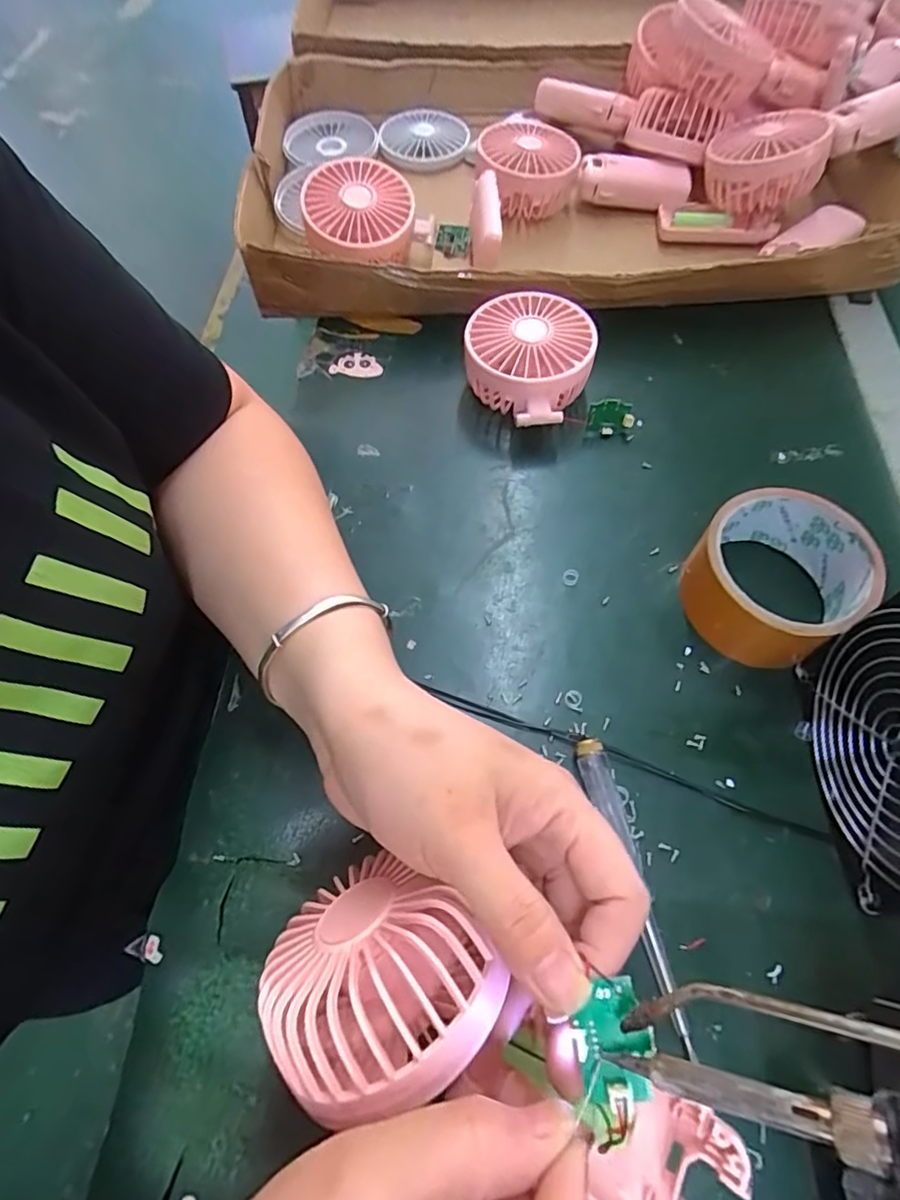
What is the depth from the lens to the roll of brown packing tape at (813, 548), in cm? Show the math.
Opposite edges: (679, 578), (886, 578)
Physical span parallel to the image plane: about 11.5 cm
Span in the image = 886 - 679 = 207 px
Focal length: about 570 px
Distance = focal length * physical span / span in the image = 570 * 11.5 / 207 = 31.7 cm
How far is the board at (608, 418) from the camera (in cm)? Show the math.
Opposite edges: (586, 419), (637, 419)
Physical span parallel to the image plane: about 3.5 cm
Span in the image = 637 - 586 = 51 px
Distance = focal length * physical span / span in the image = 570 * 3.5 / 51 = 39.1 cm
